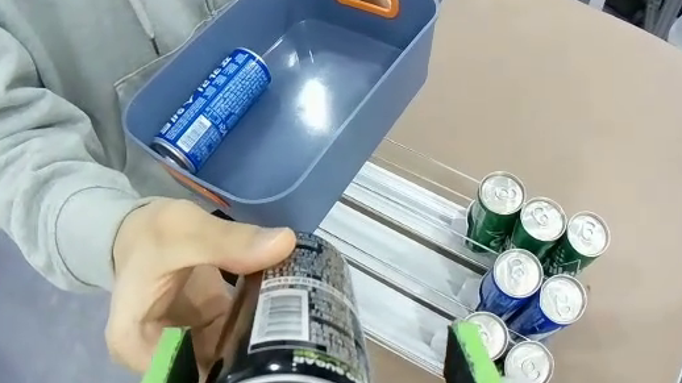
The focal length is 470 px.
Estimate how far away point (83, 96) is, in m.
0.428
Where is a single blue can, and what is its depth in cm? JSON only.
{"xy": [212, 107], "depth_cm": 43.9}
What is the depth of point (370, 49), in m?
0.508
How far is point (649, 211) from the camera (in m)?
0.593
